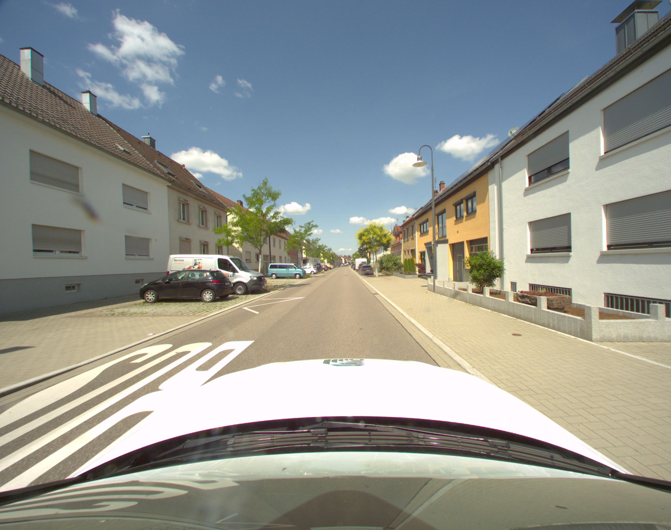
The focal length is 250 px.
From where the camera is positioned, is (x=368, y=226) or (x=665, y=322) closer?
(x=665, y=322)

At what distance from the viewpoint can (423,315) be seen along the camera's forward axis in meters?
7.27

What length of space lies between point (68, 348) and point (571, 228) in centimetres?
1456

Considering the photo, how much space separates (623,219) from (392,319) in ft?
23.5

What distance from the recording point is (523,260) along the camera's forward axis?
11.2m

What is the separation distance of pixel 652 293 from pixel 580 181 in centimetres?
392

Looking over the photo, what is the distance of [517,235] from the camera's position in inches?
459

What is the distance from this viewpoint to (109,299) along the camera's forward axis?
12.8 meters

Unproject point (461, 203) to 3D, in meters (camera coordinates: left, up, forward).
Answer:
(-8.47, 4.17, 17.53)

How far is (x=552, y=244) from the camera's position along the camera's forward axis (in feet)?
31.9

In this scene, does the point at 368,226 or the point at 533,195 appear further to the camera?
the point at 368,226

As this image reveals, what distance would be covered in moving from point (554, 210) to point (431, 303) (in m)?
5.90

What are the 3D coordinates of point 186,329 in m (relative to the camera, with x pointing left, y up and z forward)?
(4.22, -1.78, 6.90)

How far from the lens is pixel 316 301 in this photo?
10962 mm

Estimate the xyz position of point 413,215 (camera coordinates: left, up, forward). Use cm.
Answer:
(-1016, 659, 3464)

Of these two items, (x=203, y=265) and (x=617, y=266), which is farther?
(x=203, y=265)

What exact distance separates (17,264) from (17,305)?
4.85 ft

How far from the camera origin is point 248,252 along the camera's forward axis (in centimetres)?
3172

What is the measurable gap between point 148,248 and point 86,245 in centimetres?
393

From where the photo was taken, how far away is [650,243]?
653cm

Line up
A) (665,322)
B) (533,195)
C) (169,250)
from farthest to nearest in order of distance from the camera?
1. (169,250)
2. (533,195)
3. (665,322)

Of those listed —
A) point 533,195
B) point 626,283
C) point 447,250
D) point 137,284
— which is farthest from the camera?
point 447,250

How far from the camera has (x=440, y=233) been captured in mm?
22114
